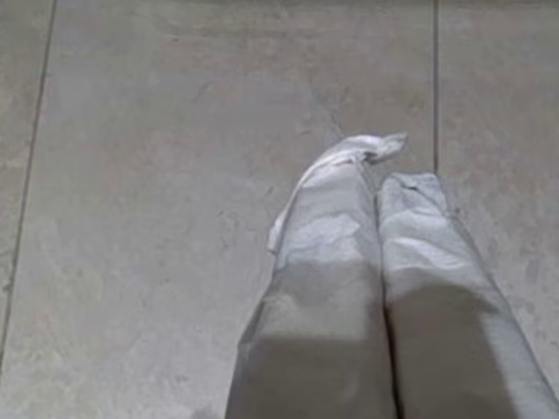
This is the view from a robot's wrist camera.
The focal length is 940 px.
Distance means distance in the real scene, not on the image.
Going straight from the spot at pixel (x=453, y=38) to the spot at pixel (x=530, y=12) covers 7 cm.
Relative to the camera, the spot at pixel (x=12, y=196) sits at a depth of 77 cm.
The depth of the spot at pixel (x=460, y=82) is 80 cm.
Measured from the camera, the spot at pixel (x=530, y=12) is 82 cm away.
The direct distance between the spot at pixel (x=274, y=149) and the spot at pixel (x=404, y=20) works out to 17 cm.
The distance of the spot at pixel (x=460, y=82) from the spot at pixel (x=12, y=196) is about 39 cm.
